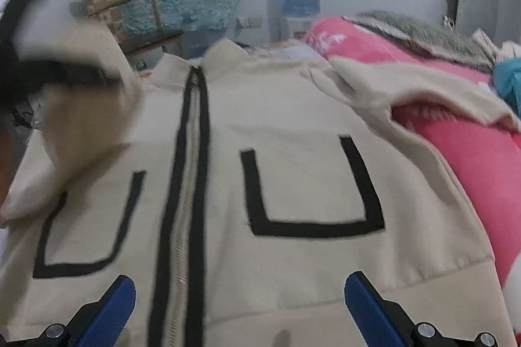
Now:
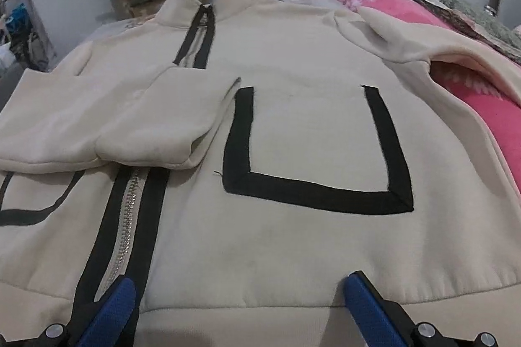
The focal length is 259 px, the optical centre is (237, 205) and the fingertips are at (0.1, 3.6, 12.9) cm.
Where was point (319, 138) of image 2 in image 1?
[310, 185]
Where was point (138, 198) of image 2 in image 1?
[184, 247]
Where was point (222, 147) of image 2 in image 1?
[241, 200]
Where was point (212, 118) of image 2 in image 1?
[231, 179]
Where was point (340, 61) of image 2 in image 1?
[318, 116]
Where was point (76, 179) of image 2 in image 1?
[122, 235]
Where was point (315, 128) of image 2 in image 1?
[307, 178]
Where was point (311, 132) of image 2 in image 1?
[304, 182]
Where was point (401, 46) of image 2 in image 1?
[367, 95]
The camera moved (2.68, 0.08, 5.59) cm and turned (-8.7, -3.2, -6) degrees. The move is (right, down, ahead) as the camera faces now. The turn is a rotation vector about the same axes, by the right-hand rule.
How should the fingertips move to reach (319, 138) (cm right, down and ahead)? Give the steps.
Same point in image 1: (310, 185)
Lens distortion: too large to triangulate
Estimated depth ≈ 15.1 cm
Right of the camera ≈ 5.1 cm
Down from the camera ≈ -4.2 cm
Offset = (right, down, depth) − fingertips = (5.1, -4.2, 15.1) − (0.1, 3.6, 12.9) = (5.0, -7.8, 2.2) cm
Between the fingers? no
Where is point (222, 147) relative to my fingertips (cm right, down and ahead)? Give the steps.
Same point in image 1: (241, 200)
Lens distortion: small
Corrected for the turn = (241, 200) rotated by (8.7, 3.2, 6) degrees = (258, 161)
Shift in x = 258 − 222 = 36 px
Pixels from centre = 258 − 237 = 21 px
Depth = (focal length × move right − pixels from centre × move ahead) ÷ shift = (259 × 2.68 − 21 × 5.59) ÷ 36 = (694.12 − 117.39) ÷ 36 = 576.73 ÷ 36 = 16.0 cm
Right of the camera = (x − centre x) × depth ÷ focal length = (222 − 237) × 16.0 ÷ 259 = -0.9 cm
Down from the camera = (y − centre y) × depth ÷ focal length = (147 − 205) × 16.0 ÷ 259 = -3.6 cm
Offset = (right, down, depth) − fingertips = (-0.9, -3.6, 16.0) − (0.1, 3.6, 12.9) = (-1.0, -7.2, 3.1) cm
Between the fingers? no
